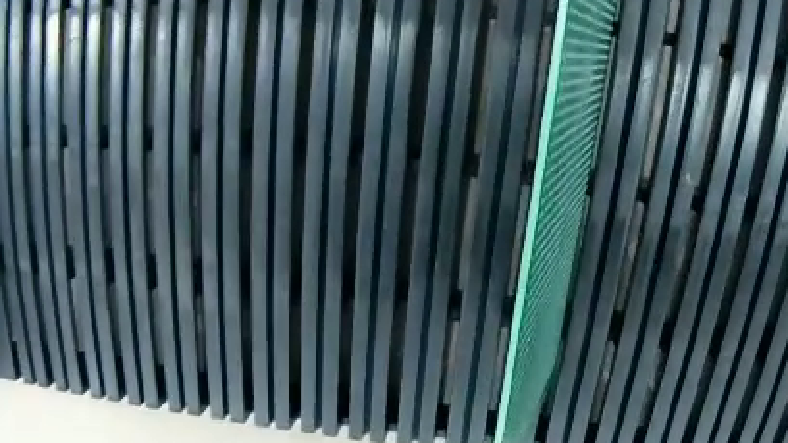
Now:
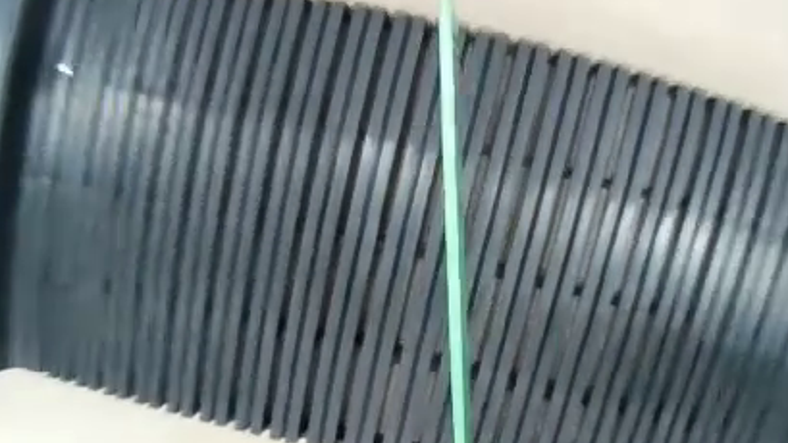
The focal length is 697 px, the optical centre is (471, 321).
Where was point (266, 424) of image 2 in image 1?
[295, 414]
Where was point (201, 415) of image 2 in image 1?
[212, 410]
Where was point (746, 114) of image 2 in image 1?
out of view
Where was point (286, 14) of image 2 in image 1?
out of view
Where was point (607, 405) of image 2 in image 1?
[742, 353]
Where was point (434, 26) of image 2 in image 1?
out of view
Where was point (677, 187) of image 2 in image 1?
out of view
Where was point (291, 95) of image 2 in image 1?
out of view
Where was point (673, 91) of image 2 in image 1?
out of view
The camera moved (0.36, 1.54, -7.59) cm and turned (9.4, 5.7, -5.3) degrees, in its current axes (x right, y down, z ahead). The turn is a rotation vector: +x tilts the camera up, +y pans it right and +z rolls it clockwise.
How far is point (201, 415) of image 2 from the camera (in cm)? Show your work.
In image 1: (212, 410)
Lens distortion: too large to triangulate
Depth by eye ≈ 27.9 cm
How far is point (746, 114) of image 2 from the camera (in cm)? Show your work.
In image 1: out of view, so can't triangulate
Depth by eye ≈ 25.6 cm
